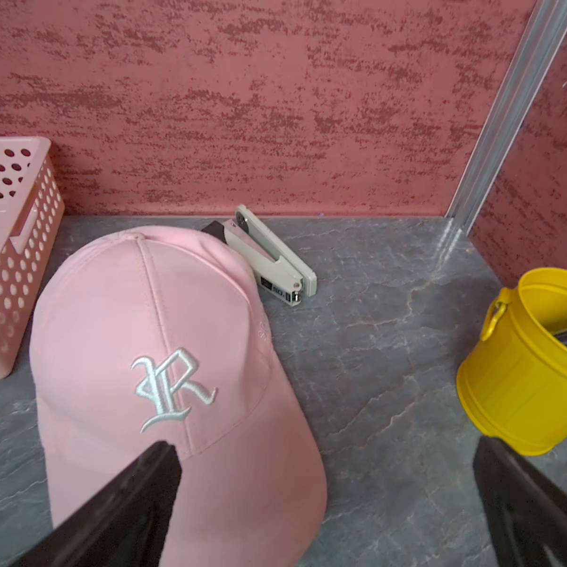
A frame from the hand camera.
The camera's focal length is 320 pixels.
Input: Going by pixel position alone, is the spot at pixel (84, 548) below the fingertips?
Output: yes
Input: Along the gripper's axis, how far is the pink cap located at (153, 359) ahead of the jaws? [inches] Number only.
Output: 3.3
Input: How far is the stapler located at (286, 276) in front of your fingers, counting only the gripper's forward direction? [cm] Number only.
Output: 23.9
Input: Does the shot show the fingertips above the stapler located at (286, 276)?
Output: no
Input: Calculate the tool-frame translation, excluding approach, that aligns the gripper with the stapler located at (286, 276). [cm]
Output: left by 4.1 / down by 6.2
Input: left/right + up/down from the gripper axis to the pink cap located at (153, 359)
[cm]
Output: left by 10.1 / down by 3.6
